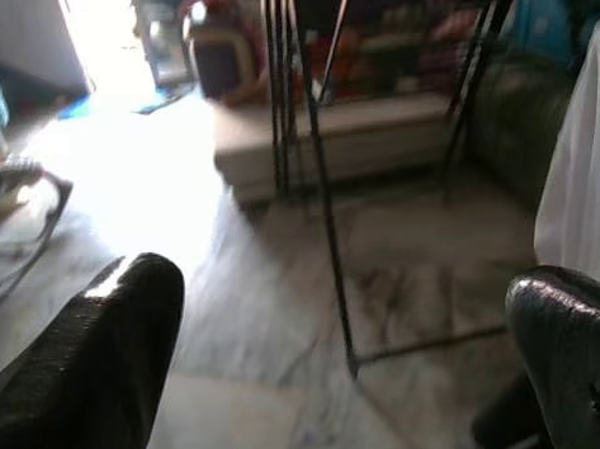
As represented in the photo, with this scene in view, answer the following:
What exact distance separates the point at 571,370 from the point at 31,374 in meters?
0.075

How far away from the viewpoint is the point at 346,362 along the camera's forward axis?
108.6cm

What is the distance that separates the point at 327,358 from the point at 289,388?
0.112m

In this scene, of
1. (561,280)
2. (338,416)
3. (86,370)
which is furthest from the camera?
(338,416)

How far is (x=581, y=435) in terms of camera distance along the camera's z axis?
0.074m

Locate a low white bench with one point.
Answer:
(331,143)

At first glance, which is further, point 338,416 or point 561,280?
point 338,416

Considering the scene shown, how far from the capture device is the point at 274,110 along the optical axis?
4.567ft

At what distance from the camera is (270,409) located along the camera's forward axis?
99.7 centimetres

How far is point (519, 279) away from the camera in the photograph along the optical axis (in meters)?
0.096

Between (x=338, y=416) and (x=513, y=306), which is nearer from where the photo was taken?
(x=513, y=306)

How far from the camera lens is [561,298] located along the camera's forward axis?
8.0cm

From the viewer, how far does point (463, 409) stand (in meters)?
0.951

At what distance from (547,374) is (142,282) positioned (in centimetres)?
7.0

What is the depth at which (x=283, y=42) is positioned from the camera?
1238 mm

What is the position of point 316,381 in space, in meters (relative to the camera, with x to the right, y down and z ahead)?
(0.034, 0.323, 1.047)

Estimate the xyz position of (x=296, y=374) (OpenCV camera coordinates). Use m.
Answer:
(-0.008, 0.315, 1.067)

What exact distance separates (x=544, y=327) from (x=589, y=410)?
16 millimetres
